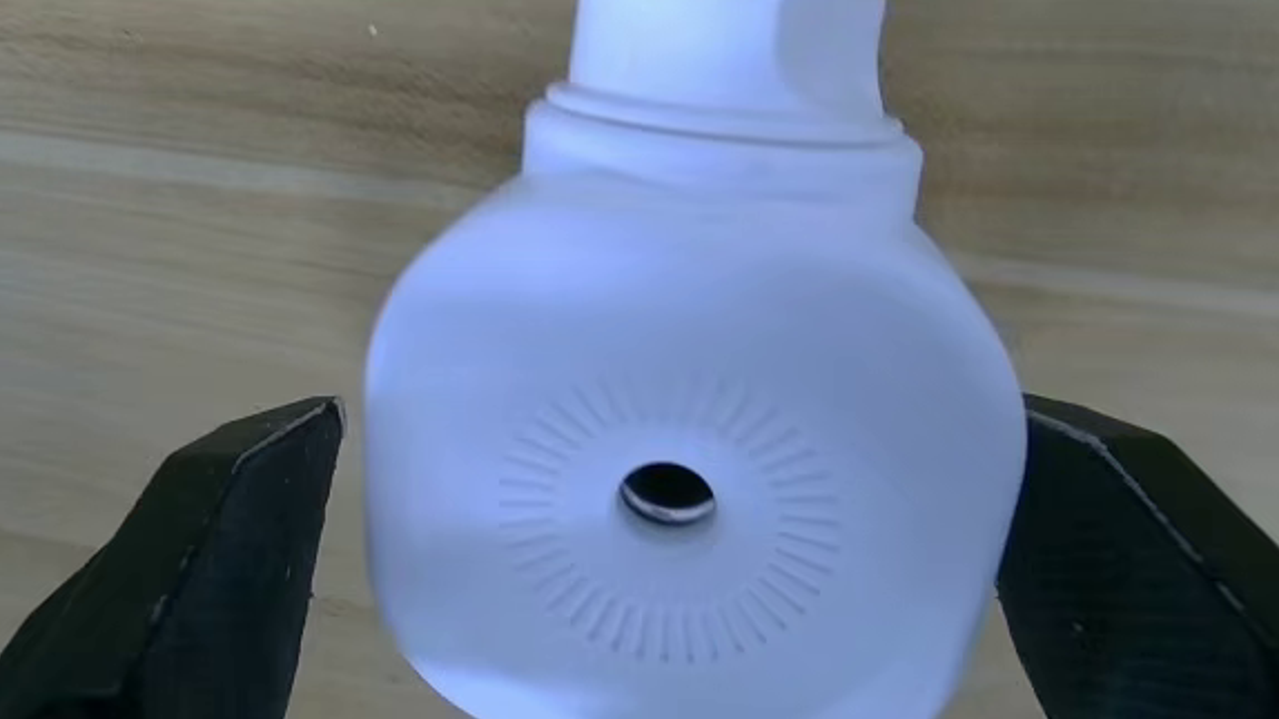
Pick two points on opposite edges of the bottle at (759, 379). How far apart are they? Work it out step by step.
True size: about 5.6 cm
Endpoints: (386, 303), (1023, 434)
Size in the image = sqrt((1023 - 386)^2 + (434 - 303)^2) = 650 px
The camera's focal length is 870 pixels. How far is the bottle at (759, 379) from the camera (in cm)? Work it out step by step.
Depth = focal length * true size / size in the image = 870 * 5.6 / 650 = 7.5 cm
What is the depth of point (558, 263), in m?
0.074
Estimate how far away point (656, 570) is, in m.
0.081
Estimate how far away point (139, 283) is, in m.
0.132
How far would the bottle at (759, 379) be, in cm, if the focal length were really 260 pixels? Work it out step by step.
Depth = focal length * true size / size in the image = 260 * 5.6 / 650 = 2.2 cm
